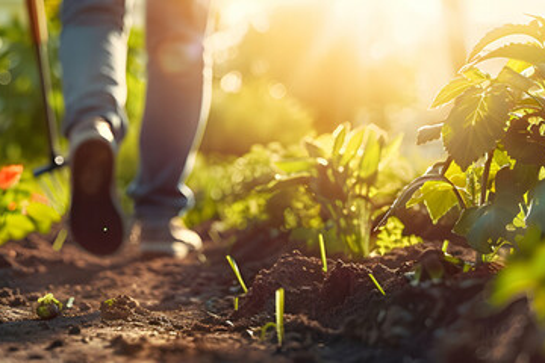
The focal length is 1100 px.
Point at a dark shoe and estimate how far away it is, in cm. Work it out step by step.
Position in the image: (94, 189)
Edge pixels: (90, 124), (99, 254)
Size in the image = √((99 - 90)² + (254 - 124)²) = 130 px
Physical size ≈ 24.3 cm
Depth = focal length · physical size / size in the image = 1100 · 24.3 / 130 = 205.6 cm
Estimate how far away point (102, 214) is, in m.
2.05
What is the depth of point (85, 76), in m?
2.13
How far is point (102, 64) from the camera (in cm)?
215.0
